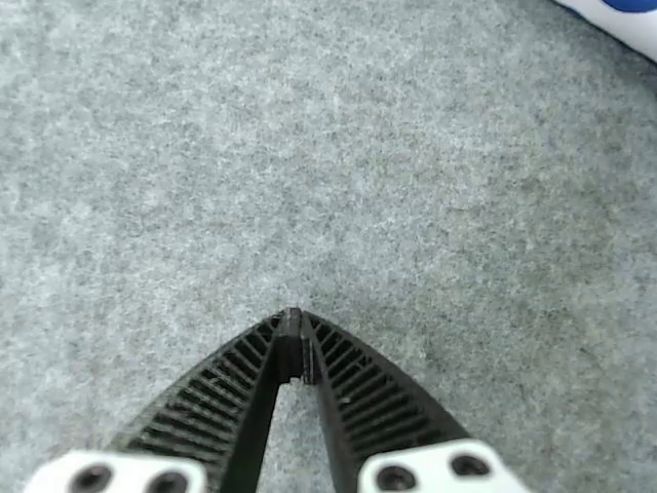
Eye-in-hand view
camera to pixel column 342, row 302 distance pls
A rough figure will do. Don't use digits.

five inches

how far is pixel column 455, row 45 from pixel column 101, row 243 in real life
A rough figure will do. Don't use digits.

five inches

Looking at this photo, what's the depth of pixel column 262, row 156? A rough figure will do. Don't use digits.

six inches

What's the depth to pixel column 211, row 169? A rough figure will do. Don't use digits.

six inches

Please report the distance between the lens and pixel column 152, row 16. A rough figure will do. Don't use digits.

six inches

Pixel column 211, row 169 to pixel column 342, row 302, how far? A rough figure will do. Don't use digits.

two inches

